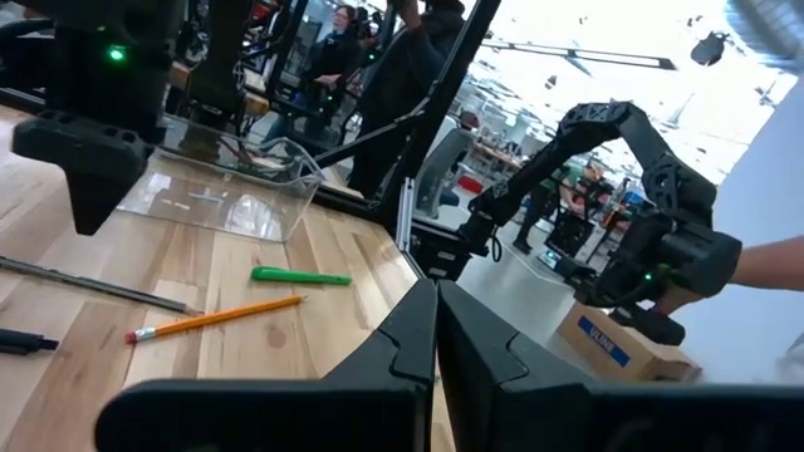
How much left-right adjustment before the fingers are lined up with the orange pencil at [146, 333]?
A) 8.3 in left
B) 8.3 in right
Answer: A
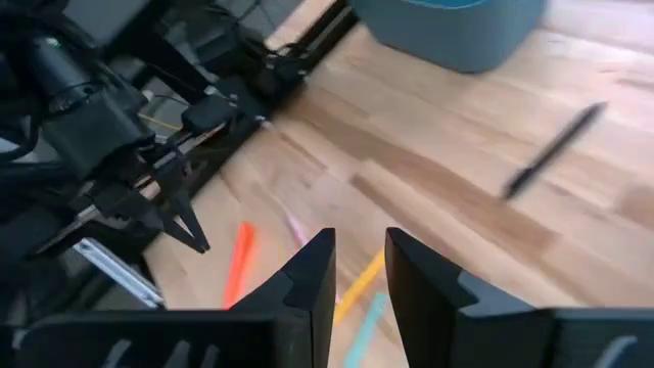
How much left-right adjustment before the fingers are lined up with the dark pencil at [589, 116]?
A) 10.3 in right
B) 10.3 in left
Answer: A
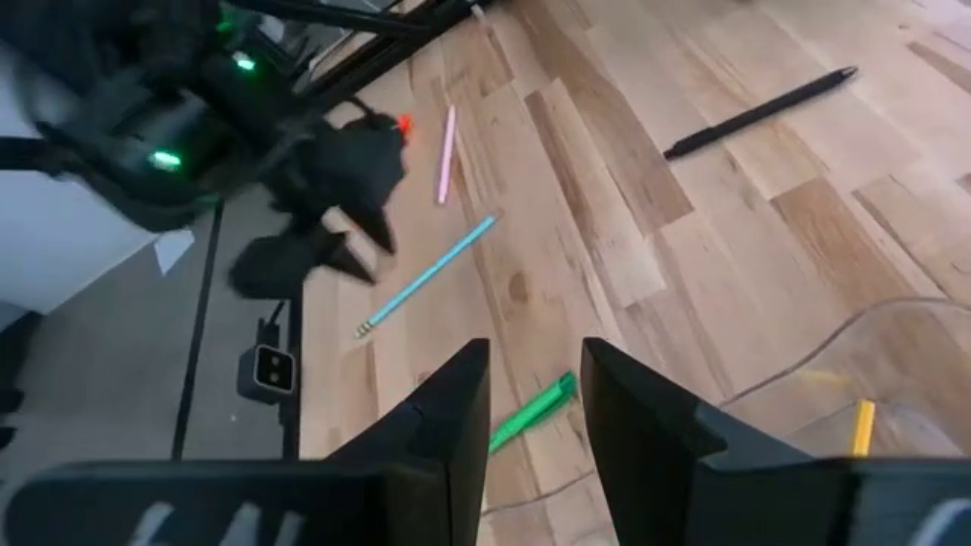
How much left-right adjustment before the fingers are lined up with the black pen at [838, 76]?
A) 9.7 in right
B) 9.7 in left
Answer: A
